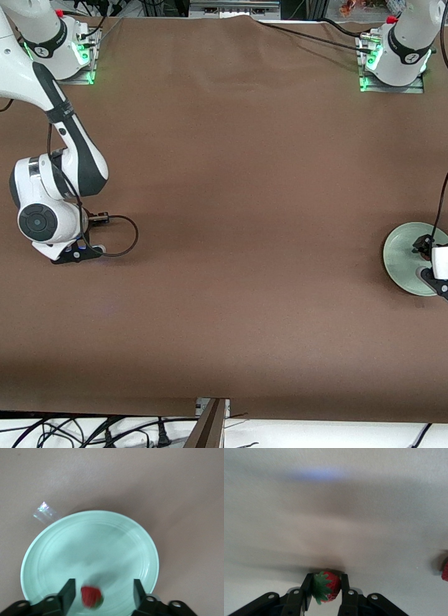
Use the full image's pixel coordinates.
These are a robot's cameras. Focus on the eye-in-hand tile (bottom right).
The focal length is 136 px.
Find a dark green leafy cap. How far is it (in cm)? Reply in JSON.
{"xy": [319, 586], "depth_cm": 13.8}
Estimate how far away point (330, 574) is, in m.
0.145
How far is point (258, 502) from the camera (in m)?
0.120
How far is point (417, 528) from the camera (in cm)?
13.3
